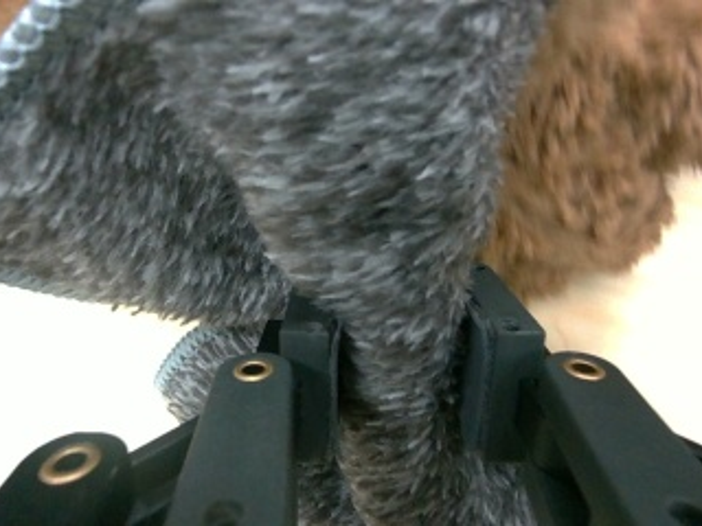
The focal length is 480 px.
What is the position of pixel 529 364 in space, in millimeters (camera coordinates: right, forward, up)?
(28, 75, -16)

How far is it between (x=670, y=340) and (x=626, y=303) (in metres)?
0.021

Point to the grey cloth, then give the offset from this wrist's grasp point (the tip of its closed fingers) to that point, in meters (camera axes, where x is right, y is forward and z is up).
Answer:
(323, 165), offset (-0.012, -0.043, 0.021)

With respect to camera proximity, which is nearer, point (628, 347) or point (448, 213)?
point (448, 213)

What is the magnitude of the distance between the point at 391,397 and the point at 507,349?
0.073ft

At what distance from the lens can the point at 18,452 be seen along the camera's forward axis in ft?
0.580

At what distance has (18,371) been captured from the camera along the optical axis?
0.626ft

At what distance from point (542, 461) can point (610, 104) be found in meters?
0.099

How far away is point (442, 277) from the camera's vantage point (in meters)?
0.077

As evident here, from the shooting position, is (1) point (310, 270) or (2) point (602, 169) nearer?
(1) point (310, 270)

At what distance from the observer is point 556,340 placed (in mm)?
194

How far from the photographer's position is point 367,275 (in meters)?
0.076

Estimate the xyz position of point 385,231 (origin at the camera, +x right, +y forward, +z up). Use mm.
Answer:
(5, 74, 5)

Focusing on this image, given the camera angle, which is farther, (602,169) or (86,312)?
(86,312)

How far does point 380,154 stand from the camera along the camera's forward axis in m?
0.068

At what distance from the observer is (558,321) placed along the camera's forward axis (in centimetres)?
19.7

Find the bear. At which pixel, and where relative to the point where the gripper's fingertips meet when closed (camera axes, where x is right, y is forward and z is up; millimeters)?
[608,165], offset (55, 5, 31)

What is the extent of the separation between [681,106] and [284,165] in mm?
110

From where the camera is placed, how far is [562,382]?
0.213 feet
